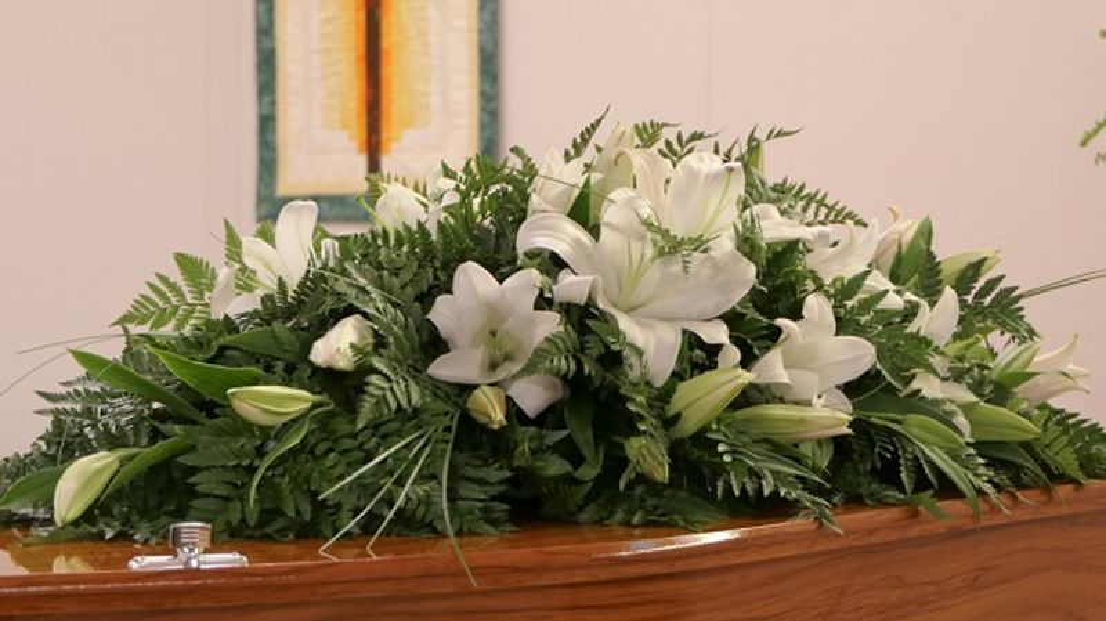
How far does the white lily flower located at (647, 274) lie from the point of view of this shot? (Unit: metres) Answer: about 2.003 metres
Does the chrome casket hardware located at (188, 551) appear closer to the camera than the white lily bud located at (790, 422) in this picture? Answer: yep
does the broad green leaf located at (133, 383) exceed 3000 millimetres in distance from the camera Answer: nope
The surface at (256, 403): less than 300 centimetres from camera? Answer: yep
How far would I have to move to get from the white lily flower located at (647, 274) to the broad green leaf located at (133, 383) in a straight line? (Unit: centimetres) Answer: about 43.4 centimetres
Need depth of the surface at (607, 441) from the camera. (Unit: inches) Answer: about 78.3 inches
